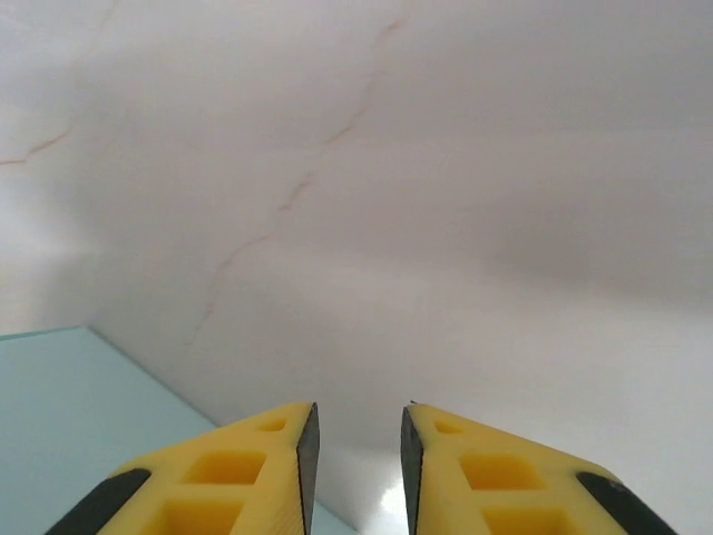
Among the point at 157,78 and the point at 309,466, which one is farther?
the point at 157,78

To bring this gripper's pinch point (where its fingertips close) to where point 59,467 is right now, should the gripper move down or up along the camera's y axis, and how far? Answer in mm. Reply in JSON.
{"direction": "down", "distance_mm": 26}

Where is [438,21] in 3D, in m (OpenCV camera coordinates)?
(0.026, -0.076, 0.134)

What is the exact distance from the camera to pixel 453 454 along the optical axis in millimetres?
69

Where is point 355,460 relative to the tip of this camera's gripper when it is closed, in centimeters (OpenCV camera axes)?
(-0.1, 3.6, 6.2)

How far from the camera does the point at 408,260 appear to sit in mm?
143

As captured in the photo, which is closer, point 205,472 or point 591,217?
point 205,472

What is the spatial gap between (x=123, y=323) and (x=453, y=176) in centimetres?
15.4

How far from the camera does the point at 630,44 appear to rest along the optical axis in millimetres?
116

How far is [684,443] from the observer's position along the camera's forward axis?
119mm

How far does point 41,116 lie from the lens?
200 millimetres

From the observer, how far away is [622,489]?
59 millimetres

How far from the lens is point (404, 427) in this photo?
89 mm

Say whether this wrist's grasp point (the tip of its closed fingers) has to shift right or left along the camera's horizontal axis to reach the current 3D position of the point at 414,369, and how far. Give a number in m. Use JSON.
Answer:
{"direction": "right", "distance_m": 0.019}

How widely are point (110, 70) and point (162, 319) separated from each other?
0.107 meters

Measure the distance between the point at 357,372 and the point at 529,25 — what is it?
121 mm

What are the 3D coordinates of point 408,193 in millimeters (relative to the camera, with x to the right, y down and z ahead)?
(17, -24, 141)

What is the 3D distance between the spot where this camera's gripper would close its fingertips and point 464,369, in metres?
0.057

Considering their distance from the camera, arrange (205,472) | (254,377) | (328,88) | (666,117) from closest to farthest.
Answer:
(205,472) < (666,117) < (328,88) < (254,377)

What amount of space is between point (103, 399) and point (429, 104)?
15.7cm

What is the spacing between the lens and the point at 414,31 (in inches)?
5.37

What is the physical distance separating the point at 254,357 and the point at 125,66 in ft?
0.430

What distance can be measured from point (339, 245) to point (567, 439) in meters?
0.093

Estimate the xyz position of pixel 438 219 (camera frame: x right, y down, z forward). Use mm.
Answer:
(27, -15, 139)

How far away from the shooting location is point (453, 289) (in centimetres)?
13.9

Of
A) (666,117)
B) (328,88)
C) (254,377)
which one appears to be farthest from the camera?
(254,377)

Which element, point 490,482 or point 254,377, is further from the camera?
point 254,377
